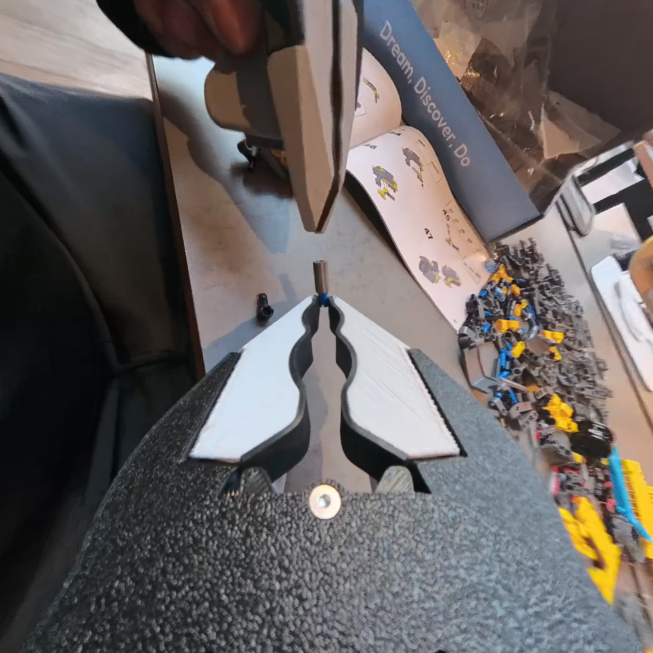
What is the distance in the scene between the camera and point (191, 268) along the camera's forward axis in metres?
0.146

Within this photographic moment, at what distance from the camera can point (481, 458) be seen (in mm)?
63

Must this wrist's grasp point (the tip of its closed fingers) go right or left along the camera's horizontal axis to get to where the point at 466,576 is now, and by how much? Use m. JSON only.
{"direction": "right", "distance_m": 0.022}

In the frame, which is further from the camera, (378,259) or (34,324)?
(378,259)

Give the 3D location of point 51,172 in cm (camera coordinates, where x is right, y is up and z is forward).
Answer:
(-18.8, 10.5, 18.7)

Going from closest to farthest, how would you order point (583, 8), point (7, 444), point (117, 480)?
1. point (117, 480)
2. point (7, 444)
3. point (583, 8)

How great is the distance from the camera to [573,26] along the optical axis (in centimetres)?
26.7

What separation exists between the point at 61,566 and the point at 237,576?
0.630 ft

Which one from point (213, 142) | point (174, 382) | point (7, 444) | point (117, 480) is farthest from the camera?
point (174, 382)

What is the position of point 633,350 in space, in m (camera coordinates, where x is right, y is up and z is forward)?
(0.505, -0.039, 0.450)

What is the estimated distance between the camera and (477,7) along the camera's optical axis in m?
0.255

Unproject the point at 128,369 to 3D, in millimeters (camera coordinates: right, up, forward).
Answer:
(-140, -30, 194)

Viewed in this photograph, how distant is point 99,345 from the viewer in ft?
0.596

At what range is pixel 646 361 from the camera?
466mm

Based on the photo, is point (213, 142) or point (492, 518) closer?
point (492, 518)

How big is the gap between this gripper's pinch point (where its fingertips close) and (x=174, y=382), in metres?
0.141

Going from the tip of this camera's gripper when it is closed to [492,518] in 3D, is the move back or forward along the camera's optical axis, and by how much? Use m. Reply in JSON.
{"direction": "back", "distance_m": 0.100}

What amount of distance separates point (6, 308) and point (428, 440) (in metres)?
0.172

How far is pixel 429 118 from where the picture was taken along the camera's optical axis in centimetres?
27.5

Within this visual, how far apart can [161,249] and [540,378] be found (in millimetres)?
369

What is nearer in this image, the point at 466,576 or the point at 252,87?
the point at 466,576

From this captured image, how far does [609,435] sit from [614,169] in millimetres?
2084

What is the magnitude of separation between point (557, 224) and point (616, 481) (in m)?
0.369

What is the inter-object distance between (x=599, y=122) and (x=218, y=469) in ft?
1.575

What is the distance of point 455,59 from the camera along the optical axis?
0.252 m

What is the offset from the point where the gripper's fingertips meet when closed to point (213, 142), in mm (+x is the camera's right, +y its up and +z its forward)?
(-71, 102, 20)

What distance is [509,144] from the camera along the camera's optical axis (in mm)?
253
